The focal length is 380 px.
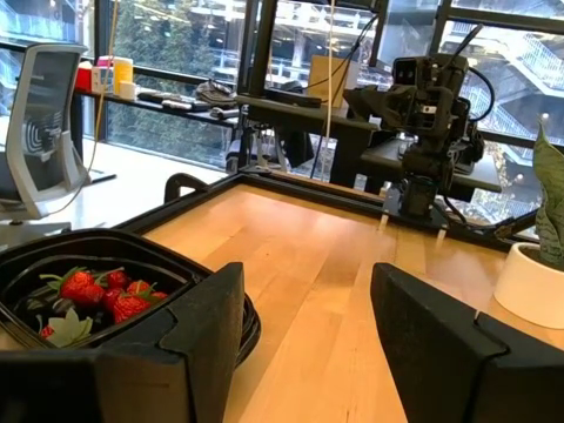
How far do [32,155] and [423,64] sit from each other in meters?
1.590

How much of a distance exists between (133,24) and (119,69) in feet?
4.637

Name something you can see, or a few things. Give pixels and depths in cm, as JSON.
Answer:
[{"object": "tupperware", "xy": [8, 276], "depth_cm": 32.8}]

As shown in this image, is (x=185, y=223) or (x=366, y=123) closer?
(x=185, y=223)

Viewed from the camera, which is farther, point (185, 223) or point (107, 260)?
point (185, 223)

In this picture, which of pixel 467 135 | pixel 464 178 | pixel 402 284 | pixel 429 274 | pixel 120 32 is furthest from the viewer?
pixel 120 32

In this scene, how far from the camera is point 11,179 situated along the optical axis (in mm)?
1547

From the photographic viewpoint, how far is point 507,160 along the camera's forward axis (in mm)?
3106

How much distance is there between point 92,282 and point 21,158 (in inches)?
57.90

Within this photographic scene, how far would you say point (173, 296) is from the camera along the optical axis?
0.343 m

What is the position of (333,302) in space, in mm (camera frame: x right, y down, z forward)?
(59, 106, 443)

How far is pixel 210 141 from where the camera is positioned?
357.9 cm

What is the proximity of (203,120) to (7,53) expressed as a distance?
2.990 metres

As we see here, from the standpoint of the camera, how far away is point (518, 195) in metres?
3.089

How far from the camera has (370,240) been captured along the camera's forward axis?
2.113 ft

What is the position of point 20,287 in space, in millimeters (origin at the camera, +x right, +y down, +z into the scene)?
(-234, 68, 333)

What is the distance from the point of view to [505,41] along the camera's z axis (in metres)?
2.861

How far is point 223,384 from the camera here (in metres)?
0.073
